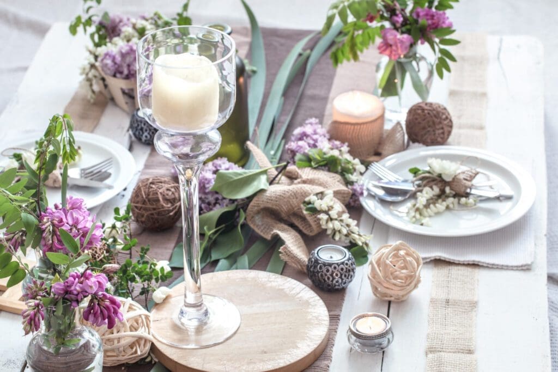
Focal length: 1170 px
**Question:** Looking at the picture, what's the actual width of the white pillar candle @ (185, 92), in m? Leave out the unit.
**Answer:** 0.08

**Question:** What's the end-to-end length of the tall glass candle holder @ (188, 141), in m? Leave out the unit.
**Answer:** 0.38

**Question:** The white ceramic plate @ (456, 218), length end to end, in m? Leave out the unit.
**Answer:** 0.26

